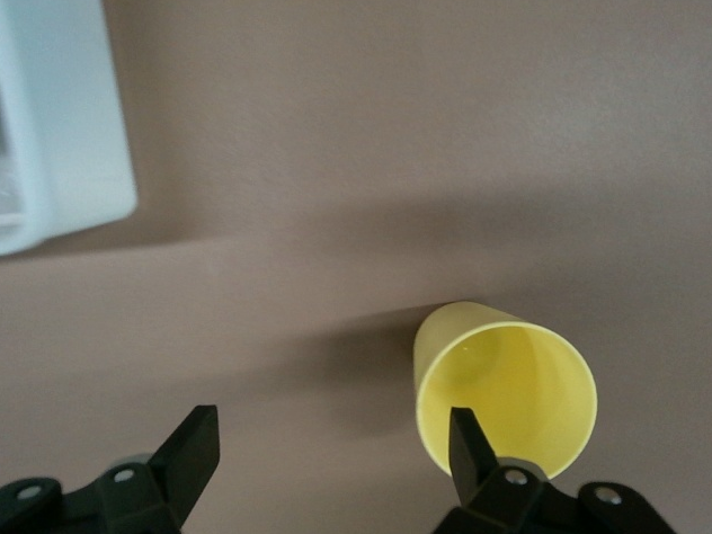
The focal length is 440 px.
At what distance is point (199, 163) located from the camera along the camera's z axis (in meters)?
0.24

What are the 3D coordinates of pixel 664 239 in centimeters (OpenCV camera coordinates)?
(18.6, -1.7, 25.9)

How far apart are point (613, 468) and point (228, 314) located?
10.47 inches

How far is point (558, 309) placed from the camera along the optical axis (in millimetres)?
263

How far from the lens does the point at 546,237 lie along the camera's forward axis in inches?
10.06

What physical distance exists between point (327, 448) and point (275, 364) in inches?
2.48

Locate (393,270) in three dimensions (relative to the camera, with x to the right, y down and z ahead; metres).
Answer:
(0.022, 0.002, 0.254)

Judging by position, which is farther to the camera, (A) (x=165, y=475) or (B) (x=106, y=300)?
(B) (x=106, y=300)

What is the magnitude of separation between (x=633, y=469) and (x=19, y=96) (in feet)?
1.23

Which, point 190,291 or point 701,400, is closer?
point 190,291

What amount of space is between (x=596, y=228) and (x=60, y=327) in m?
0.32

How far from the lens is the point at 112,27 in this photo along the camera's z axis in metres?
0.23

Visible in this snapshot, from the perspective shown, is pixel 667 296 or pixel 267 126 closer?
pixel 267 126

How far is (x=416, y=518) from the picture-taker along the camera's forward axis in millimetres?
278

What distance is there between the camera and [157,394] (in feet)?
0.84

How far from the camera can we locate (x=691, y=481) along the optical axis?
28.5cm

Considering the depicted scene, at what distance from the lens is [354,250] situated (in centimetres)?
25.1
